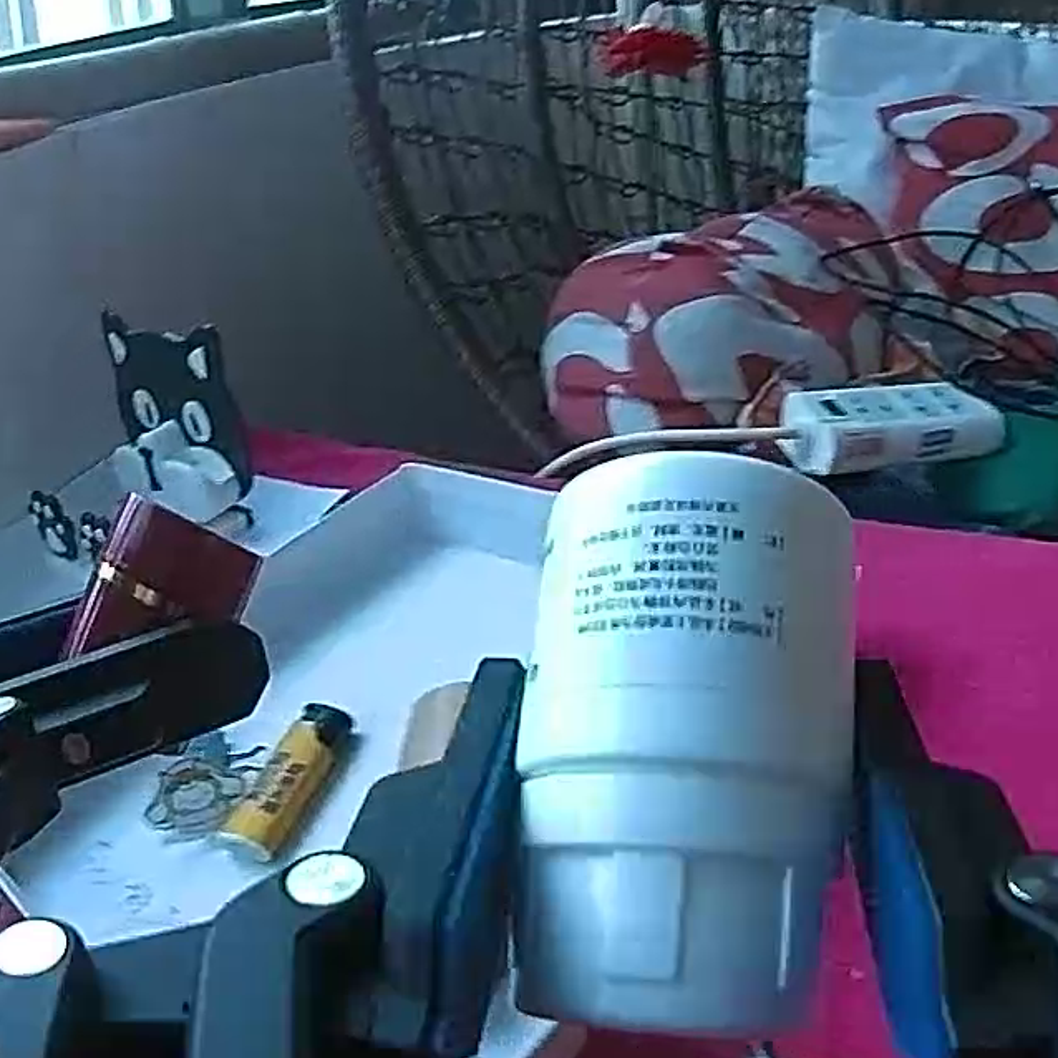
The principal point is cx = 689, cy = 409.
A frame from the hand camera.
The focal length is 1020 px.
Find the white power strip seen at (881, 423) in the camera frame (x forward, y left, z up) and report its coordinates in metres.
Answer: (0.554, -0.110, -0.005)
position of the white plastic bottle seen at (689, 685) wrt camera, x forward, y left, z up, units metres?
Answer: (0.092, -0.001, -0.025)
